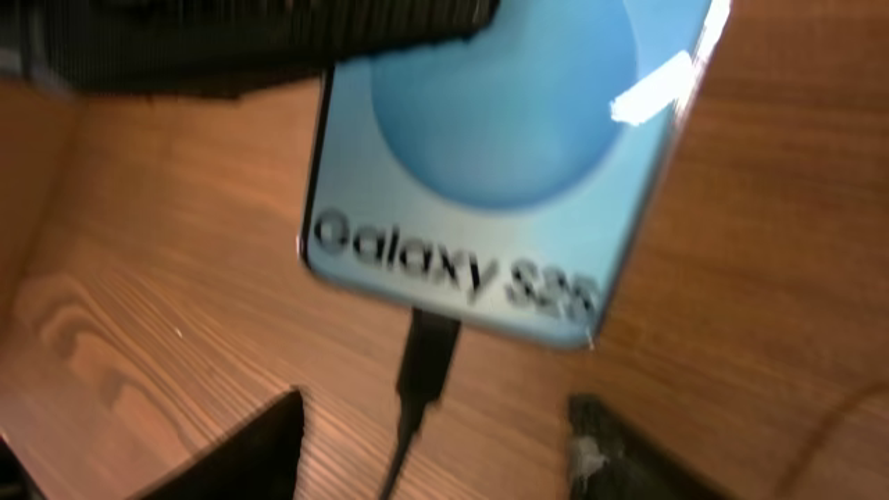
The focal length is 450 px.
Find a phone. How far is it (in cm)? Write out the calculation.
Pixel: (495, 138)
Edges: (323, 83), (655, 178)
Apparent size = sqrt((655 - 323)^2 + (178 - 83)^2) = 345 px
Real size: about 7.1 cm
Depth = focal length * real size / apparent size = 450 * 7.1 / 345 = 9.3 cm
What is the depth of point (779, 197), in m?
0.244
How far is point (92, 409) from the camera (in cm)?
51.4
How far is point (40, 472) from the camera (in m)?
0.542
